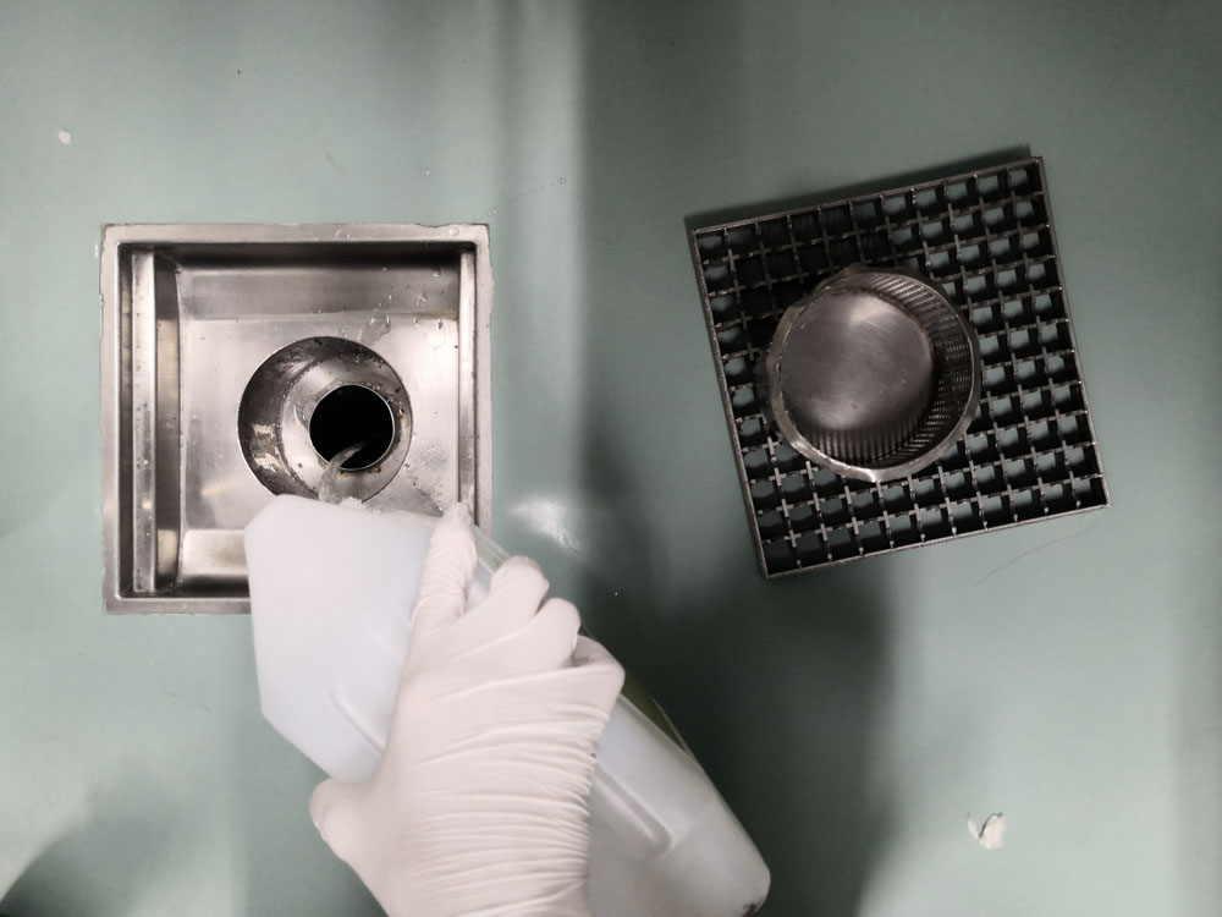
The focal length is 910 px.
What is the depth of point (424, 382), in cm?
50.0
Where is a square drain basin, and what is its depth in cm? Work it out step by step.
Pixel: (281, 386)
Opposite edges: (105, 486), (490, 273)
Apparent size = √((490 - 105)² + (486 - 273)²) = 440 px
Real size ≈ 24.1 cm
Depth = focal length · real size / apparent size = 910 · 24.1 / 440 = 49.8 cm
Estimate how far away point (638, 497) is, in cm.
47.5
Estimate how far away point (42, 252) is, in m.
0.469
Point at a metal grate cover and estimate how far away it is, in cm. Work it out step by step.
Pixel: (1008, 327)
Opposite edges: (909, 187), (909, 547)
Apparent size = 547 - 187 = 360 px
Real size ≈ 18.8 cm
Depth = focal length · real size / apparent size = 910 · 18.8 / 360 = 47.5 cm
